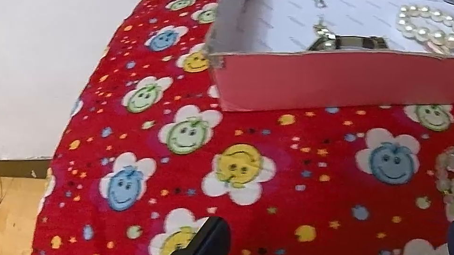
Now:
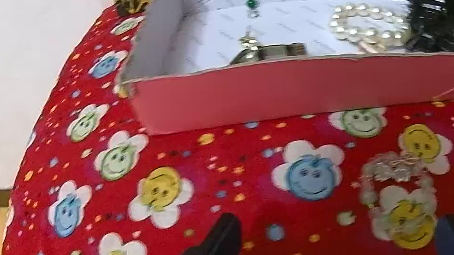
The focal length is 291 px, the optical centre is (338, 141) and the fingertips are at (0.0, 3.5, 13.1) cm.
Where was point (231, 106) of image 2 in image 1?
[314, 90]
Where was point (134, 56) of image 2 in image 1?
[215, 31]
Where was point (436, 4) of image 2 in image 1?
out of view
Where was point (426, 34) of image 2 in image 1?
out of view
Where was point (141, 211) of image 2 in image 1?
[217, 187]
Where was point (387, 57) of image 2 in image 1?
out of view
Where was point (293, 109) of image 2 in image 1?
[372, 98]
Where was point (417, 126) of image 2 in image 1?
out of view
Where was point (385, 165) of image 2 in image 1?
out of view
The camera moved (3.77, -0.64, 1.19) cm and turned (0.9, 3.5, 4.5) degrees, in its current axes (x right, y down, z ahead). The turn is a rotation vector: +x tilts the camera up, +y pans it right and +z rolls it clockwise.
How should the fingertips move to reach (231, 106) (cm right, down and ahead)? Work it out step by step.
Match in image 1: (314, 90)
Lens distortion: too large to triangulate
Depth: about 15.9 cm
Right of the camera: about -6.2 cm
Down from the camera: about -2.0 cm
From the fingertips = (right, down, depth) - fingertips = (-6.2, -2.0, 15.9) - (0.0, 3.5, 13.1) = (-6.2, -5.5, 2.8) cm
Between the fingers? no
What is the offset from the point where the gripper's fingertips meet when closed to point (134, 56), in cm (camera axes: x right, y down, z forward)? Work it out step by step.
Match in image 1: (215, 31)
Lens distortion: too large to triangulate
Depth: about 14.4 cm
Right of the camera: about -12.8 cm
Down from the camera: about -5.3 cm
From the fingertips = (right, down, depth) - fingertips = (-12.8, -5.3, 14.4) - (0.0, 3.5, 13.1) = (-12.8, -8.8, 1.3) cm
Between the fingers? no
